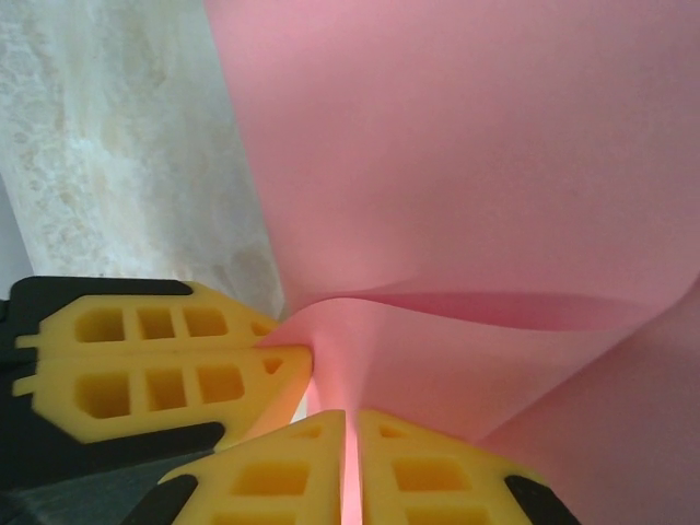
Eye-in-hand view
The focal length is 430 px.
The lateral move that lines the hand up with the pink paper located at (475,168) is 2 centimeters to the right.
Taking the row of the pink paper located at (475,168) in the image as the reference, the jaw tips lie below it.
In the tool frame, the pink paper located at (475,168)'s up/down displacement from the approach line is 6 centimeters up.
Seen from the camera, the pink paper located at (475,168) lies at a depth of 7 centimeters.
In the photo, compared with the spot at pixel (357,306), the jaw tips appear lower.
